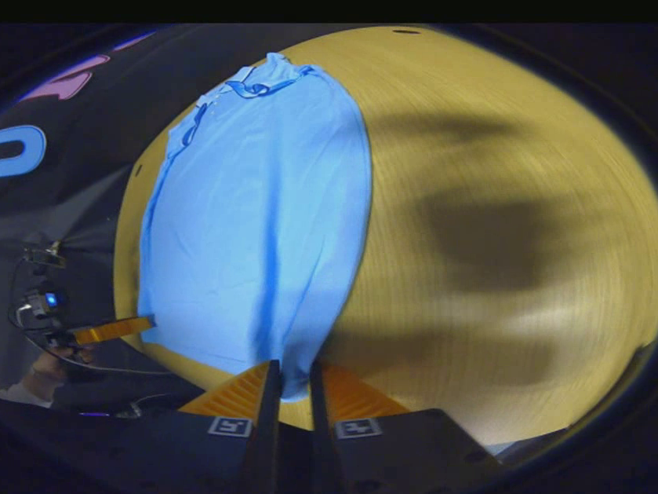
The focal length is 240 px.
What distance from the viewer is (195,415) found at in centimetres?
5.5

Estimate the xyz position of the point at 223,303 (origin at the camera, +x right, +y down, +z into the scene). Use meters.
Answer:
(-0.097, 0.058, 0.199)

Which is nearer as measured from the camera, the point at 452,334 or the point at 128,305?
the point at 452,334

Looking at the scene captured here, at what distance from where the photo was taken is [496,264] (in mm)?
108

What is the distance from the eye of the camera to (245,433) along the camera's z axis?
5.1cm

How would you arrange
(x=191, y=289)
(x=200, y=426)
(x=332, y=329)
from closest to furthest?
(x=200, y=426) → (x=332, y=329) → (x=191, y=289)

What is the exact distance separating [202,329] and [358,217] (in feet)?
0.673

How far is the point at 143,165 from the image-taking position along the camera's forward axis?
19.81 inches

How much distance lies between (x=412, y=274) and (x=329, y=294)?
0.181 ft

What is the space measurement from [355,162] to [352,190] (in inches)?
0.98

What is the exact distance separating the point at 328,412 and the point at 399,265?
9.8 cm

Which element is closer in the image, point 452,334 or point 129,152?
point 452,334

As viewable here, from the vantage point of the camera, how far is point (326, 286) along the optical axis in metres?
0.151

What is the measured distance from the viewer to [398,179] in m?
0.145

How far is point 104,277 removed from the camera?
0.712m

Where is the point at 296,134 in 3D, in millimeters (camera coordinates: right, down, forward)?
(-24, -116, 187)

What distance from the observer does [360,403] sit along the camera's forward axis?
8.3 centimetres

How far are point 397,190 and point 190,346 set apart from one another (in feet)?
0.947

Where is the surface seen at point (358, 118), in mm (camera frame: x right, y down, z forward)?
(28, -120, 162)

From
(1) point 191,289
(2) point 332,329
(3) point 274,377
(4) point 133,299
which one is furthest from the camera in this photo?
(4) point 133,299

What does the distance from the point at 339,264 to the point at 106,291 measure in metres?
1.220

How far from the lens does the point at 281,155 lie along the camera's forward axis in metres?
0.191
